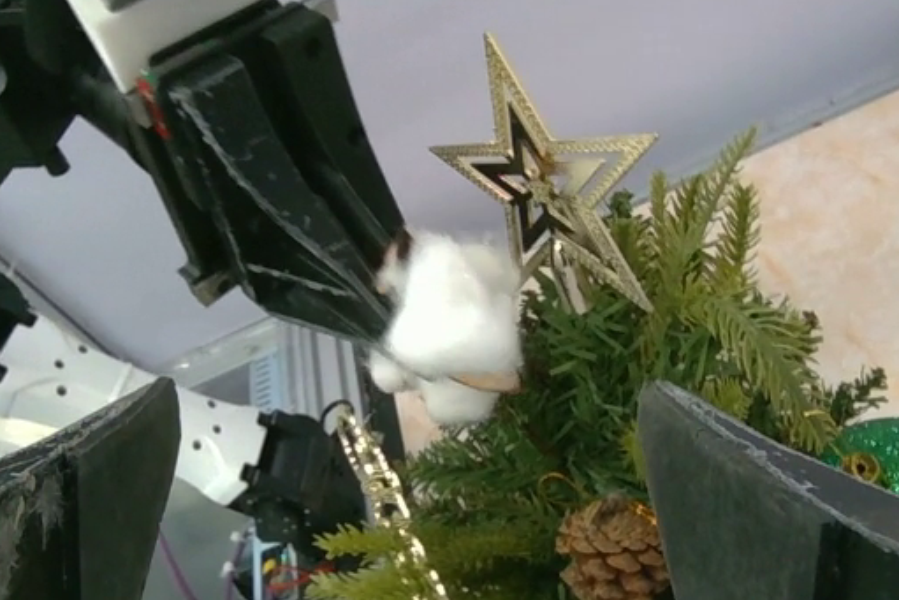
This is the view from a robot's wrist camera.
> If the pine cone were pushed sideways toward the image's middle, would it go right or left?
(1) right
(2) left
(2)
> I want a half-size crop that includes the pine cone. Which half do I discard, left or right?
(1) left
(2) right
(1)
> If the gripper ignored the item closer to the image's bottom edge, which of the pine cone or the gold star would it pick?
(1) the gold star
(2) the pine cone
(1)
